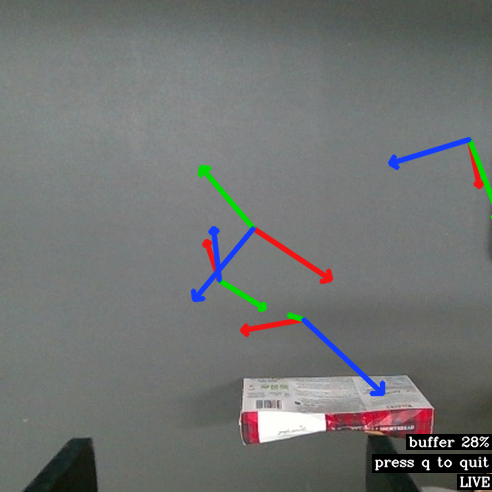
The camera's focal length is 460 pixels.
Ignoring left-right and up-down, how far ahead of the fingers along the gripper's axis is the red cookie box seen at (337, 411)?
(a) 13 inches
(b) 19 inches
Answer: (a) 13 inches
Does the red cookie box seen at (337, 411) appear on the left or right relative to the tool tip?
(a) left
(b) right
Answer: (b) right
